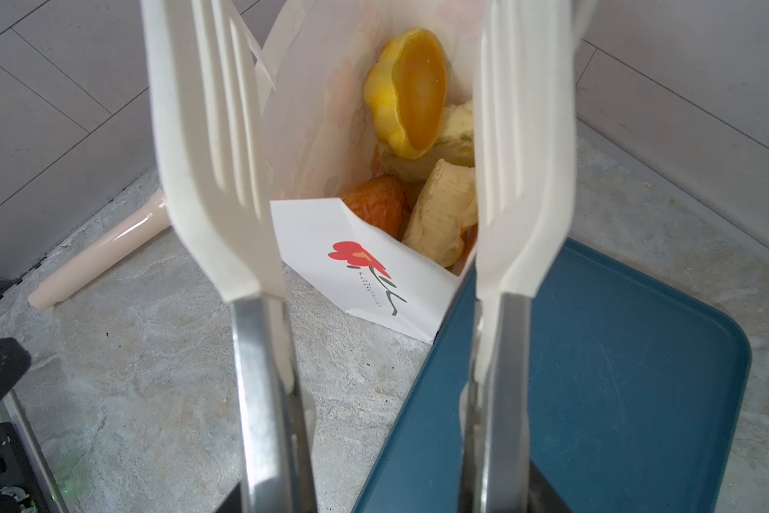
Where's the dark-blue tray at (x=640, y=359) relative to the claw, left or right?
Right.
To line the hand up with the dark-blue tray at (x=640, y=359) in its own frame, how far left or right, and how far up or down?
Right by 0.260m, down by 0.152m.
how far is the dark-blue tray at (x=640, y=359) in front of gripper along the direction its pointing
About 0.189m.
